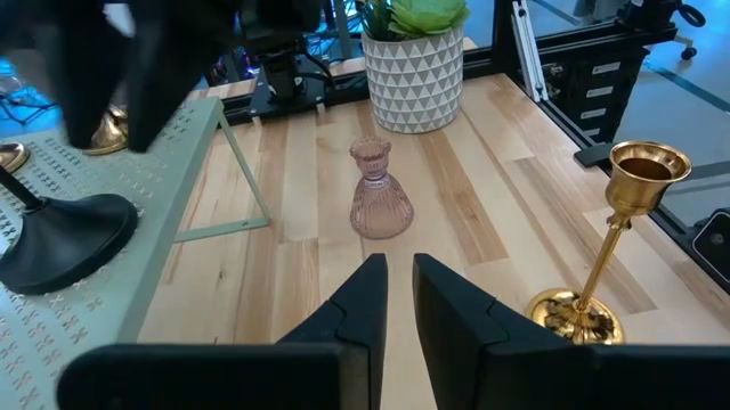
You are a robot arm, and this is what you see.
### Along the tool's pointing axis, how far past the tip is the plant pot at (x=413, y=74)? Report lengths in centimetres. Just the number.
39.3

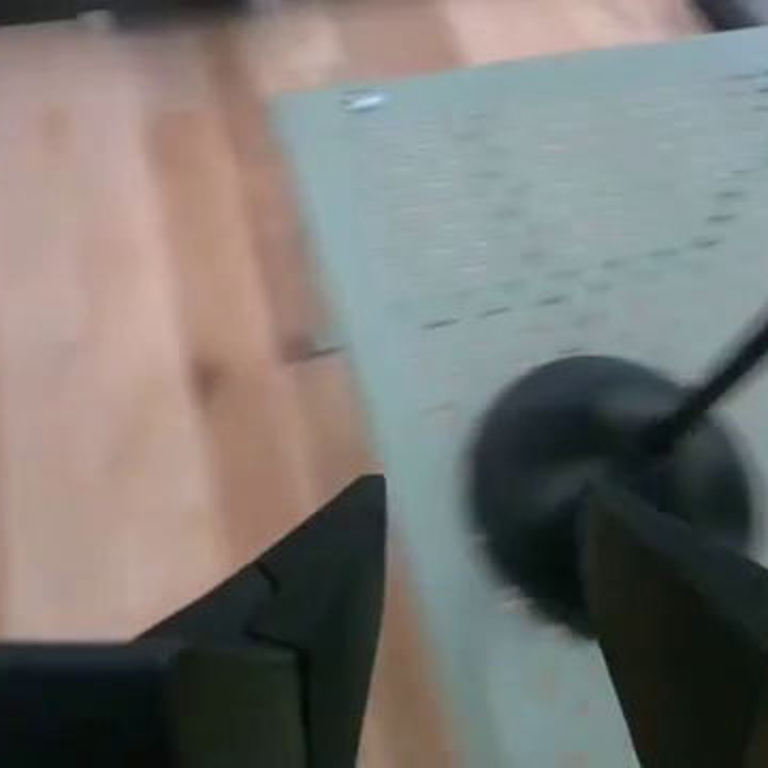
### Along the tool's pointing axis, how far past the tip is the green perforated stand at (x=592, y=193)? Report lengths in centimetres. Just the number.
12.1

